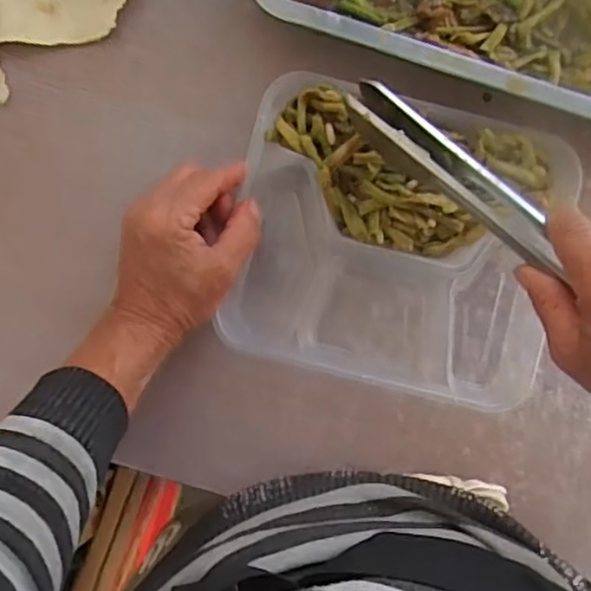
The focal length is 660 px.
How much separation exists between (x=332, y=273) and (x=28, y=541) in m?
0.238

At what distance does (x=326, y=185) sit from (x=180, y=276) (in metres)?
0.111

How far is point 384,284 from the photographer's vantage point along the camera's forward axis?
0.445m

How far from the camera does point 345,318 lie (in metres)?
0.445

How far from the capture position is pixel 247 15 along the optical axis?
18.00 inches

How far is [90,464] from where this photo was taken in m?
0.346

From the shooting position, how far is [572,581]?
1.144 feet

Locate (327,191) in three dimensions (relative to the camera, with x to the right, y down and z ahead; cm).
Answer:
(2.0, -6.6, 42.1)

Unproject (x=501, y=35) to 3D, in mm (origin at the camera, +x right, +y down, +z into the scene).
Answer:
(137, -173, 437)

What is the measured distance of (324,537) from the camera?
33.3 cm

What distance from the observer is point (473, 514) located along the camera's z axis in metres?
0.356

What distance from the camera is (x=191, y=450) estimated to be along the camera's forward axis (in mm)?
438

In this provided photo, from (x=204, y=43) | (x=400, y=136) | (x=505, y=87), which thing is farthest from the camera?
(x=204, y=43)

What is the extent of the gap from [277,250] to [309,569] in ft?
0.657

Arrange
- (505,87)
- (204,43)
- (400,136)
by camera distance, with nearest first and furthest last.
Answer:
(400,136), (505,87), (204,43)

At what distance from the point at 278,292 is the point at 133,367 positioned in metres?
0.109

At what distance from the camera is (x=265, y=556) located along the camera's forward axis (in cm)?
33.1

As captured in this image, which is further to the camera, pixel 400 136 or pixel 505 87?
pixel 505 87

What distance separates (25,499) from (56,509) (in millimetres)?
17

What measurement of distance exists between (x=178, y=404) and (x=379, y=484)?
0.145 metres

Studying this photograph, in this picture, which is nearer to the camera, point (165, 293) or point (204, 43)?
point (165, 293)

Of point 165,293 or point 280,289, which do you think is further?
point 280,289

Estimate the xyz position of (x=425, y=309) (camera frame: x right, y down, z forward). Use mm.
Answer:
(88, 10, 445)
